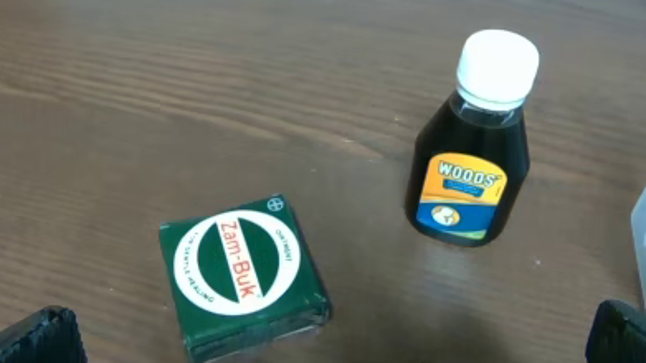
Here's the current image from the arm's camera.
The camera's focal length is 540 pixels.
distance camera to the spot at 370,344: 247 mm
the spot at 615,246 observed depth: 285 mm
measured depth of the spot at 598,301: 263 mm
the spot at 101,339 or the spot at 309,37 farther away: the spot at 309,37
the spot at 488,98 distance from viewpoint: 215 mm
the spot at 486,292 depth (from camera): 266 mm
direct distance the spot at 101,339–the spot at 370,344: 121 mm
